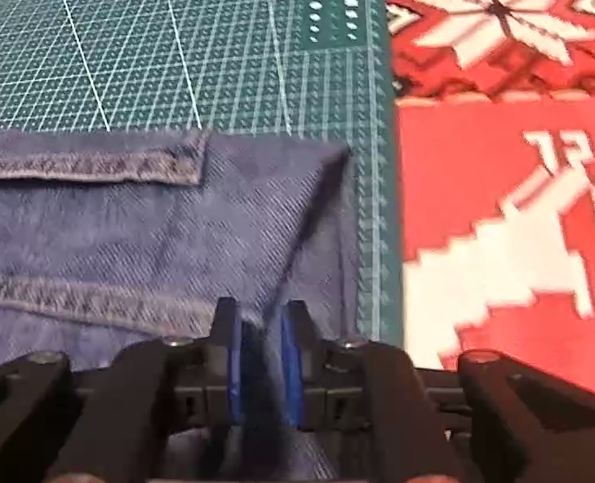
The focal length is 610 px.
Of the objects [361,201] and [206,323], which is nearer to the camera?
[206,323]

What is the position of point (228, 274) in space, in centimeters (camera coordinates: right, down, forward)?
(-2.0, 1.0, 17.8)

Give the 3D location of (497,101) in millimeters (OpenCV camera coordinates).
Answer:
(86, -58, 243)

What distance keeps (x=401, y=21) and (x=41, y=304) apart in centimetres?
21.3

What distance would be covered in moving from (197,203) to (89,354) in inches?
2.34

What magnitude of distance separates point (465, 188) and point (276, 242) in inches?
3.17

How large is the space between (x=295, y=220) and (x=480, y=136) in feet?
0.306

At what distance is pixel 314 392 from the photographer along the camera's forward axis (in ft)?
0.309

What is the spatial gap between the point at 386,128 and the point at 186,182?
0.090 meters

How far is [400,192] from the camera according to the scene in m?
0.224

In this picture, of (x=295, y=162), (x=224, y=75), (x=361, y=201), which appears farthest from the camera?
(x=224, y=75)

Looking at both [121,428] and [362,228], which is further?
[362,228]

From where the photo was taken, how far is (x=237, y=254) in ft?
0.593

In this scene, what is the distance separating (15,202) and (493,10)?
0.239m

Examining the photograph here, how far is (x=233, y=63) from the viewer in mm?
280

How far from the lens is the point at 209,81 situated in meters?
0.275

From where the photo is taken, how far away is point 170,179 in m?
0.196

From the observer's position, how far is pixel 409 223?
8.47 inches

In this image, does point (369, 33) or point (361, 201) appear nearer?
point (361, 201)

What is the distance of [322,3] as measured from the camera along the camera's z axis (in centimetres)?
29.8

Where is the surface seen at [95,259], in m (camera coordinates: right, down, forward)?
(-0.064, 0.007, 0.186)

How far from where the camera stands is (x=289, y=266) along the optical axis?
0.188 meters

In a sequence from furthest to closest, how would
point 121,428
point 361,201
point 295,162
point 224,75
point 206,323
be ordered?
point 224,75
point 361,201
point 295,162
point 206,323
point 121,428
